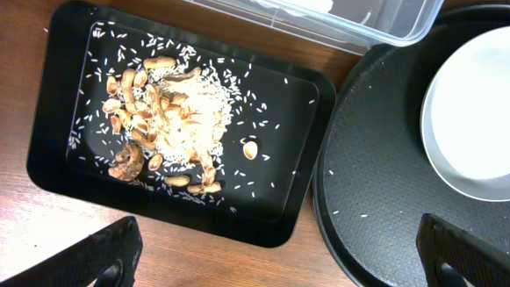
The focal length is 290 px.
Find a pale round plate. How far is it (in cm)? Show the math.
Location: (492, 108)
Endpoints: (491, 31), (491, 200)
Size in the image = 200 - 31 = 169 px
True size ~ 18.8 cm
Distance = focal length * true size / size in the image = 290 * 18.8 / 169 = 32.3 cm
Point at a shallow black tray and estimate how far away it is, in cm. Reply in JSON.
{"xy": [250, 219], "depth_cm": 33.1}
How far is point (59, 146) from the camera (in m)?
0.30
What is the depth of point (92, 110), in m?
0.30
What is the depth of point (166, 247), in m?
0.34
